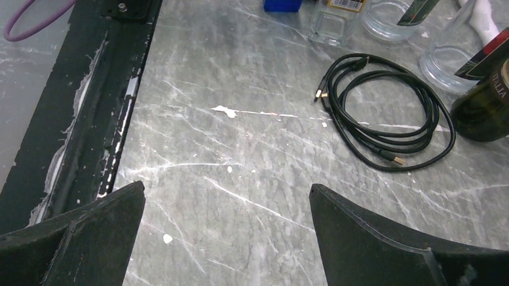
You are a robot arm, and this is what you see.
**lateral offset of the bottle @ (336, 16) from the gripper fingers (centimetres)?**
14.6 cm to the right

